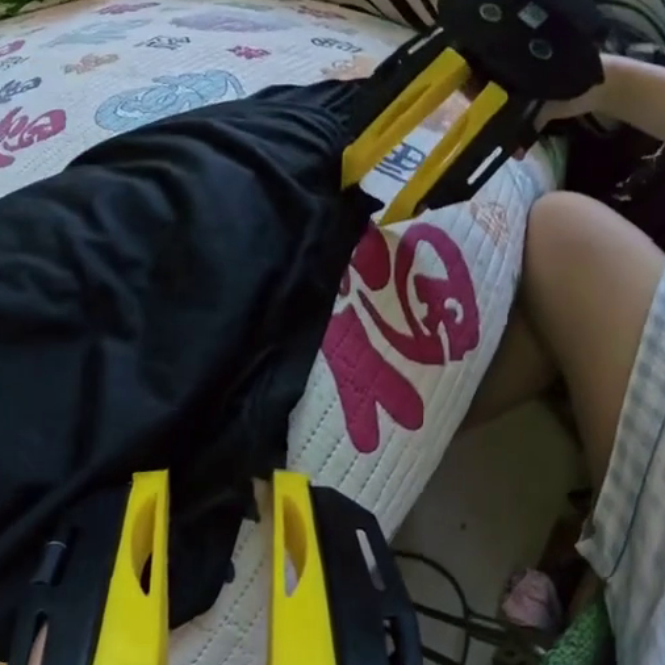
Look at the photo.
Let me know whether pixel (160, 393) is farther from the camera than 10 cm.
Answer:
yes
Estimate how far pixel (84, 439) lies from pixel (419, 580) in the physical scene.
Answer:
88.7 cm
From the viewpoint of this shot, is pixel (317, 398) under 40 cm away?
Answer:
yes
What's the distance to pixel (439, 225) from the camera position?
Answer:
37.3 cm
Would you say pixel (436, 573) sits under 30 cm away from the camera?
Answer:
no
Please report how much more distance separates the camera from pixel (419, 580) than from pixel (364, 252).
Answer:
44.4 cm
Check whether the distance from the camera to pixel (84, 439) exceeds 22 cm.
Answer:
no
